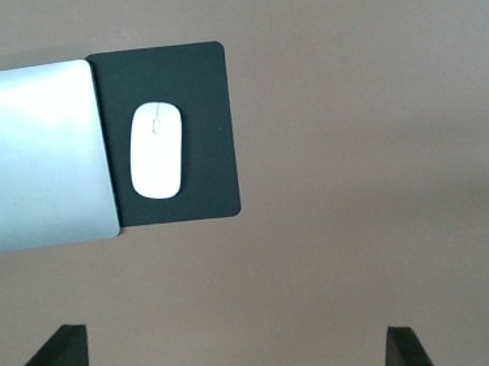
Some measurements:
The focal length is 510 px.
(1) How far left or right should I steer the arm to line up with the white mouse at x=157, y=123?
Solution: 4.6 inches left
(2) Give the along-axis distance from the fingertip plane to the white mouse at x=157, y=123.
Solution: 16.6 inches
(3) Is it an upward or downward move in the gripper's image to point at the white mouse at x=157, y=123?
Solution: up
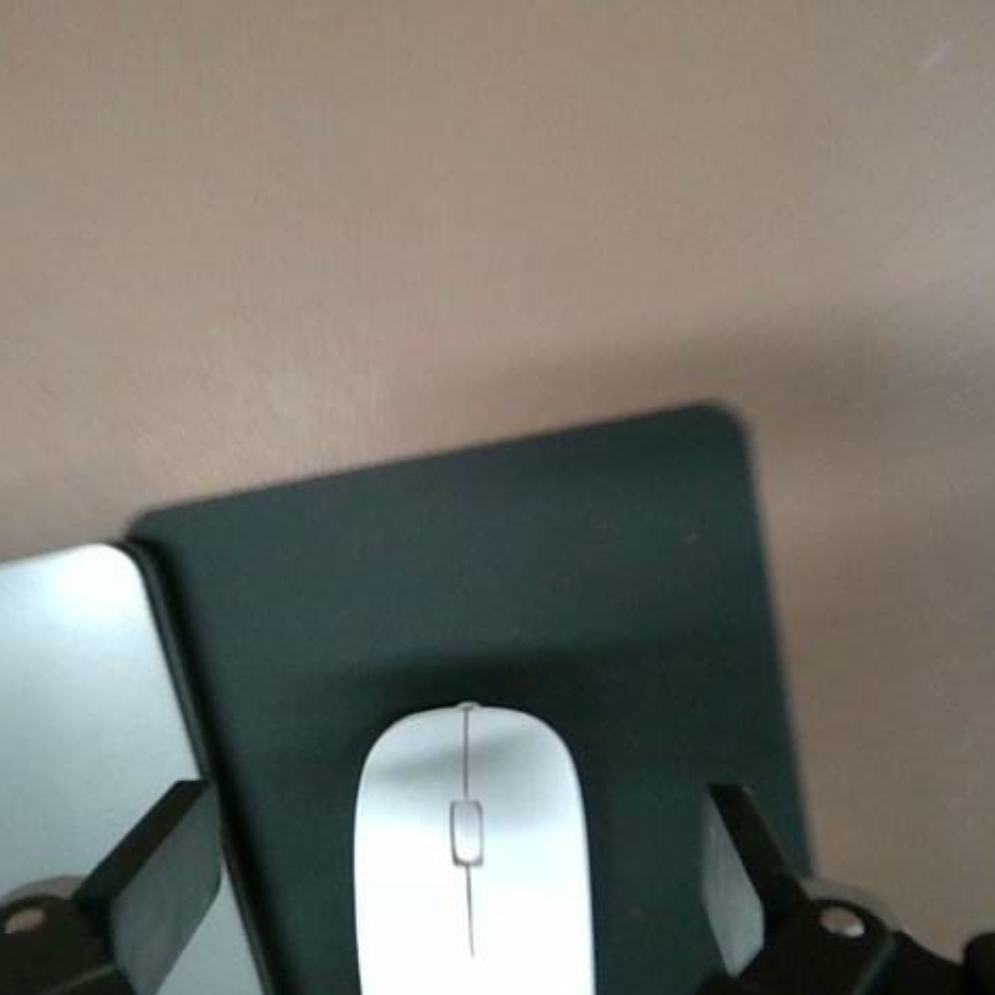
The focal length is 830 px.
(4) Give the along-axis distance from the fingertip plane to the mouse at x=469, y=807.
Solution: 1.3 inches
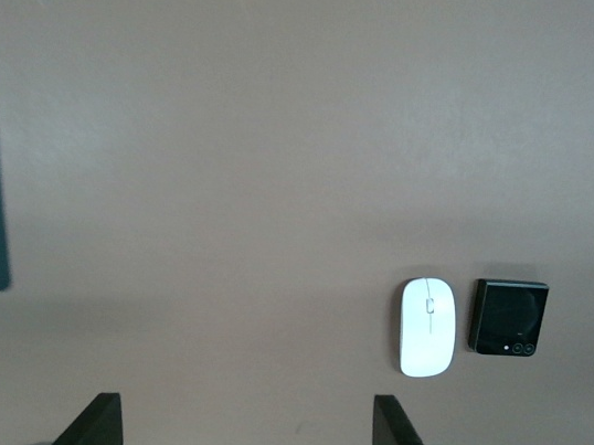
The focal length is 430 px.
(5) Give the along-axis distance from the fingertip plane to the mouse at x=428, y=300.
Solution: 11.2 inches
